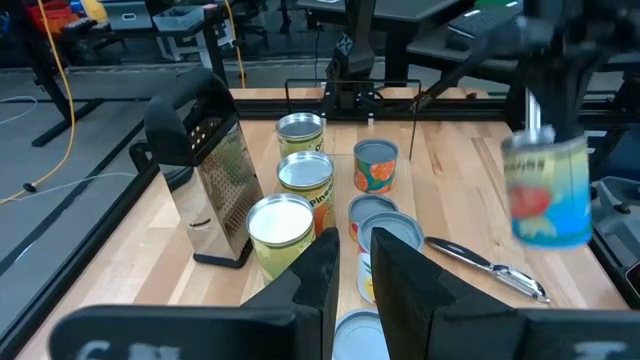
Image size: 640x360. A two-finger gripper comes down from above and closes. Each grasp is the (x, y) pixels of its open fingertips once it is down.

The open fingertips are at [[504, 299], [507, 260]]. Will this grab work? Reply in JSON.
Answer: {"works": true}

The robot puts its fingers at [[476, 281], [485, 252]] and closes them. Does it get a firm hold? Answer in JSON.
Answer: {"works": true}

